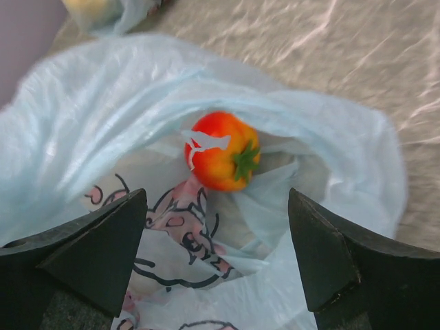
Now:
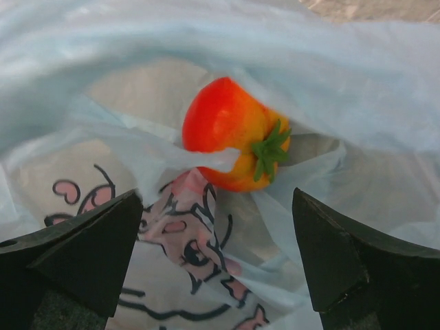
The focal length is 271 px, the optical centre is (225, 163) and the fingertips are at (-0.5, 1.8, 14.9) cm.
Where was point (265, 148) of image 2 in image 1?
[242, 159]
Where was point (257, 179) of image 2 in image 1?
[236, 180]
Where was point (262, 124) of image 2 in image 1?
[239, 142]
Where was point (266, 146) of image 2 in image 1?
[243, 157]
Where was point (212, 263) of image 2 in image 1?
[204, 249]
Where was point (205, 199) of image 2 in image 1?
[198, 200]
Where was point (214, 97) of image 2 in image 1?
[206, 125]
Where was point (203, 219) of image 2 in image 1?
[197, 214]
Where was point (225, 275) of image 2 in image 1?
[213, 258]
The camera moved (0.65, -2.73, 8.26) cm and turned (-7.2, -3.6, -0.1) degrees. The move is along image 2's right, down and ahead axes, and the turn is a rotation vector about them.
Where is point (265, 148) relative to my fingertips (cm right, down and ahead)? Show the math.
Same point in image 1: (242, 159)
Lens distortion: small
Without the rotation = (242, 159) rotated by (7.2, 3.6, 0.1) degrees = (259, 125)
Shift in y = 125 − 148 = -23 px
Pixels from centre = 125 − 163 = -38 px
Depth = (focal length × move down − pixels from centre × move ahead) ÷ shift = (271 × (-2.73) − (-38) × 8.26) ÷ (-23) = (-739.83 − (-313.88)) ÷ (-23) = -425.95 ÷ (-23) = 18.5 cm
Right of the camera = (x − centre x) × depth ÷ focal length = (265 − 225) × 18.5 ÷ 271 = 2.7 cm
Down from the camera = (y − centre y) × depth ÷ focal length = (148 − 163) × 18.5 ÷ 271 = -1.0 cm
From the fingertips = (right, down, depth) − fingertips = (2.7, -1.0, 18.5) − (-0.5, 1.8, 14.9) = (3.2, -2.8, 3.6) cm
Between the fingers? no
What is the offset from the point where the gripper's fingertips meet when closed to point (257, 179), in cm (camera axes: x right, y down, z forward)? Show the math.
Same point in image 1: (236, 180)
Lens distortion: small
Without the rotation = (236, 180) rotated by (7.2, 3.6, 0.1) degrees = (253, 146)
Shift in y = 146 − 179 = -33 px
Pixels from centre = 146 − 163 = -17 px
Depth = (focal length × move down − pixels from centre × move ahead) ÷ shift = (271 × (-2.73) − (-17) × 8.26) ÷ (-33) = (-739.83 − (-140.42)) ÷ (-33) = -599.41 ÷ (-33) = 18.2 cm
Right of the camera = (x − centre x) × depth ÷ focal length = (257 − 225) × 18.2 ÷ 271 = 2.1 cm
Down from the camera = (y − centre y) × depth ÷ focal length = (179 − 163) × 18.2 ÷ 271 = 1.1 cm
From the fingertips = (right, down, depth) − fingertips = (2.1, 1.1, 18.2) − (-0.5, 1.8, 14.9) = (2.6, -0.7, 3.3) cm
Between the fingers? no
